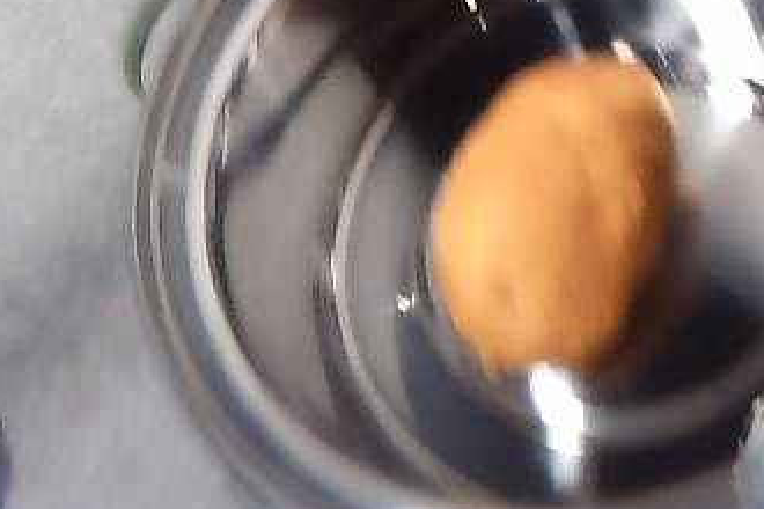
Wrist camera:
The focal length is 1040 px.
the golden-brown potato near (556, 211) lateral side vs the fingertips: Right
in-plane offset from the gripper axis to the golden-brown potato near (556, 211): 4.8 centimetres to the right, 2.1 centimetres down
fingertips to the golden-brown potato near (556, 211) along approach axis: 14.6 centimetres
